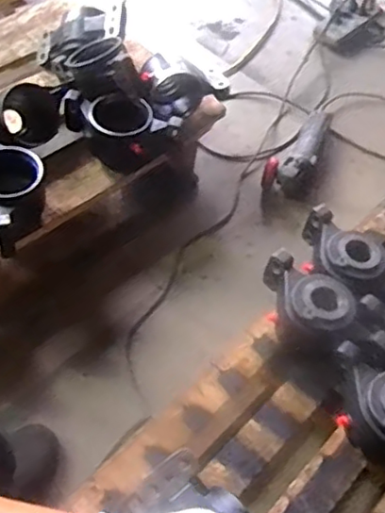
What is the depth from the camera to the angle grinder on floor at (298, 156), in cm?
139.3
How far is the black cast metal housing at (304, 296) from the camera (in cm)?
98.8
